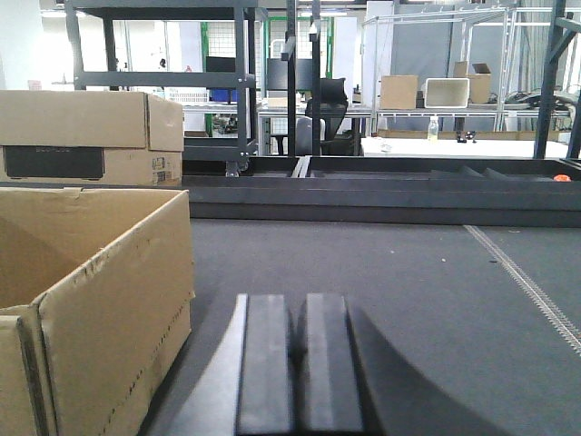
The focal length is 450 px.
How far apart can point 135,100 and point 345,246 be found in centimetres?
58.4

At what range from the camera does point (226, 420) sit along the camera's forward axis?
0.068m

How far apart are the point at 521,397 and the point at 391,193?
57.7 centimetres

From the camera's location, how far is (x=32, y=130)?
106.0cm

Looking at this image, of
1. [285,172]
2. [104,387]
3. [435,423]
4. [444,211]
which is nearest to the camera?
[435,423]

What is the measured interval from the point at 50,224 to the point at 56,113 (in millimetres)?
537

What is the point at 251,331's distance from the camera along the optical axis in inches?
3.55

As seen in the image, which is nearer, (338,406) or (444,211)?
(338,406)

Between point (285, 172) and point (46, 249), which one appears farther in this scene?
point (285, 172)

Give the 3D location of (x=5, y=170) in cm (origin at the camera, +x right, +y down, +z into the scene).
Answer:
(-68.6, -7.8, 108.7)

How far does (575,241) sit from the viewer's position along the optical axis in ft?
3.060

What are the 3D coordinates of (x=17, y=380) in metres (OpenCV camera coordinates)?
(-0.166, 0.109, 0.275)

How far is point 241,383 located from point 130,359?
0.373 m

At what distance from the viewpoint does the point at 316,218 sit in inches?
41.17

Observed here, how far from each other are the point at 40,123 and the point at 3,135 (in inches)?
3.86

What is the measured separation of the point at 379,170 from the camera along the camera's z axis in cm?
185.7

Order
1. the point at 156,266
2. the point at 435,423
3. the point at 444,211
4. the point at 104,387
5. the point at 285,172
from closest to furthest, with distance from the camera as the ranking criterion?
the point at 435,423
the point at 104,387
the point at 156,266
the point at 444,211
the point at 285,172

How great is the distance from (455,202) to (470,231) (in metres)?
0.072

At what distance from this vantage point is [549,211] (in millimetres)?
1006

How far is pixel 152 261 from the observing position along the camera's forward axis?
1.464 ft

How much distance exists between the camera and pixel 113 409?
0.375 meters

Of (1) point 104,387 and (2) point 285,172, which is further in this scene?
(2) point 285,172

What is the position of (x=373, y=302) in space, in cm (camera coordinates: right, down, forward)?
(12.7, 15.3, 68.5)
